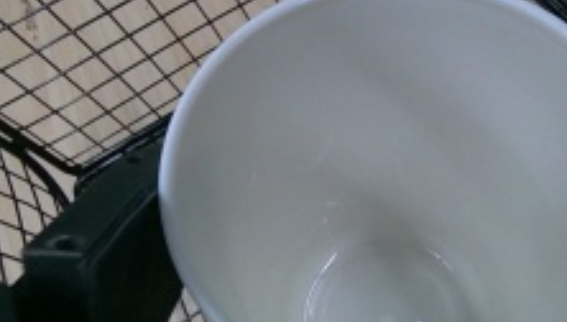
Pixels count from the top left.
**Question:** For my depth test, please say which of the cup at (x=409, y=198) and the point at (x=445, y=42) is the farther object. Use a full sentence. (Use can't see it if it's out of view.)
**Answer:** Between the cup at (x=409, y=198) and the point at (x=445, y=42), the object deeper in the scene is the cup at (x=409, y=198).

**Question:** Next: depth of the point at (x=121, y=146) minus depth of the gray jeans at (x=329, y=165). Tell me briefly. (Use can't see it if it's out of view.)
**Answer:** can't see it

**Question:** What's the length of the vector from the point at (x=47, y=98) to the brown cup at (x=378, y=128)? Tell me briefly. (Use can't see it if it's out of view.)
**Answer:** can't see it

